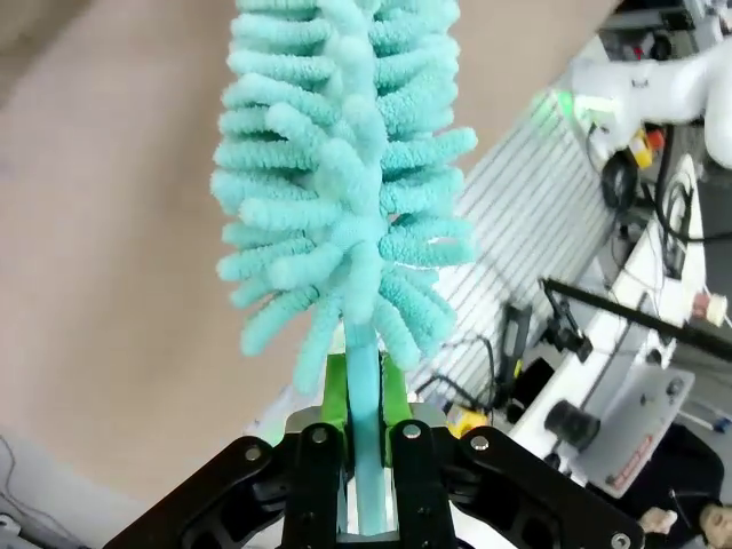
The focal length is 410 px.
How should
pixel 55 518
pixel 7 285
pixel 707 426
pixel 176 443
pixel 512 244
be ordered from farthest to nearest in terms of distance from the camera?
pixel 707 426, pixel 55 518, pixel 512 244, pixel 176 443, pixel 7 285

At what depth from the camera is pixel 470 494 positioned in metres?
0.098

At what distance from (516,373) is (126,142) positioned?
0.792 meters

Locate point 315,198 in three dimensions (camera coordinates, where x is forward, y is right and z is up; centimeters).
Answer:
(9.8, -1.2, 2.0)

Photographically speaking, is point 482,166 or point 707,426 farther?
point 707,426

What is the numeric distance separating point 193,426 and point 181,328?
11.7cm

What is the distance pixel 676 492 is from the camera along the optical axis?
43.54 inches

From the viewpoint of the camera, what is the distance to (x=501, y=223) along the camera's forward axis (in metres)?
0.720

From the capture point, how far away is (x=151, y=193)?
327 mm

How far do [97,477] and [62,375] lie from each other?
13.9 cm

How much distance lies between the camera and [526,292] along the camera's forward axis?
79.7 cm

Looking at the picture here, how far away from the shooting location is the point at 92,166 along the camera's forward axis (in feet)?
0.965

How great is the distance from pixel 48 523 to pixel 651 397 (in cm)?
210.3

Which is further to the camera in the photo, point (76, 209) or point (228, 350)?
point (228, 350)

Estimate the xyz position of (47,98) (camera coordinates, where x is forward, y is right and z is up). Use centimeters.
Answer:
(25.4, -27.4, 15.6)

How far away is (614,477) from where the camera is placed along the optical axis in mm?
768

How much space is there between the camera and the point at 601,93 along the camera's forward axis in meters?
0.652

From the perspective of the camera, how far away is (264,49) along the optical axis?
9.3 cm

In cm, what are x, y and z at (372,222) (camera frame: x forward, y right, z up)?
(10.1, 0.1, 1.4)

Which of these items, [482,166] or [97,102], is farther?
[482,166]

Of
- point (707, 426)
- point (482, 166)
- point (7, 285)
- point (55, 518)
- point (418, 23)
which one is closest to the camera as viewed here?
point (418, 23)

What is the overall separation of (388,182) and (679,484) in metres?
1.751

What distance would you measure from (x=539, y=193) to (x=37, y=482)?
1770 mm
